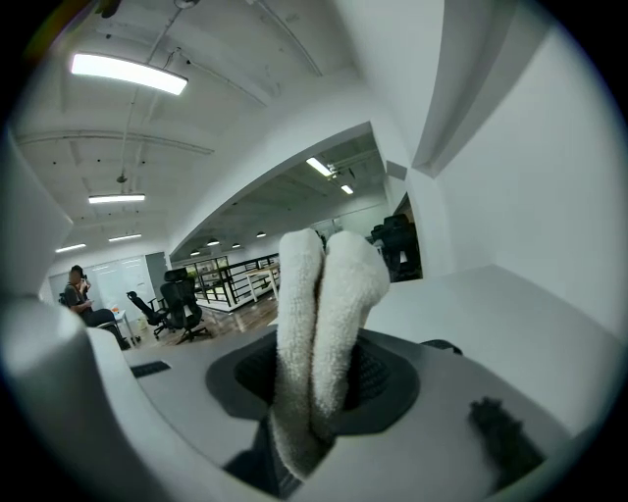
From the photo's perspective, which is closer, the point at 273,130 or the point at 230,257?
the point at 273,130

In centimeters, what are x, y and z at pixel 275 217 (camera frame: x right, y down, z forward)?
(-157.9, -142.9, 546.5)

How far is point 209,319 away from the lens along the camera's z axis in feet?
8.78

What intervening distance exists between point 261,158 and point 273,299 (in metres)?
2.83

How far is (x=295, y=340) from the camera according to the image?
7.2cm

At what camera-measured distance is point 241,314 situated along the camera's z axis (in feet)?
8.87

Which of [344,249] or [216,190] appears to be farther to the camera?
[216,190]

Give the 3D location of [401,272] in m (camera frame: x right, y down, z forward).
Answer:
(1.202, 0.249, 1.915)

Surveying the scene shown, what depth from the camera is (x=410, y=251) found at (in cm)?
183.0

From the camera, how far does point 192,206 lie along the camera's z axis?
3.02 metres

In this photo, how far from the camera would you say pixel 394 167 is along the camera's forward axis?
117.3 centimetres

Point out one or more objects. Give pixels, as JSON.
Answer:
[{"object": "cloth", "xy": [323, 295]}]

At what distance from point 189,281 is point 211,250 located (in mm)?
4260

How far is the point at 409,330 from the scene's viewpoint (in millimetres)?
319

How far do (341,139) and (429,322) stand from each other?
6.133 feet

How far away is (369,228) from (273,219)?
3589mm

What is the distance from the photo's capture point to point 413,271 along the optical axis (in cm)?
186.0

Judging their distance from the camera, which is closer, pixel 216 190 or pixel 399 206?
pixel 216 190
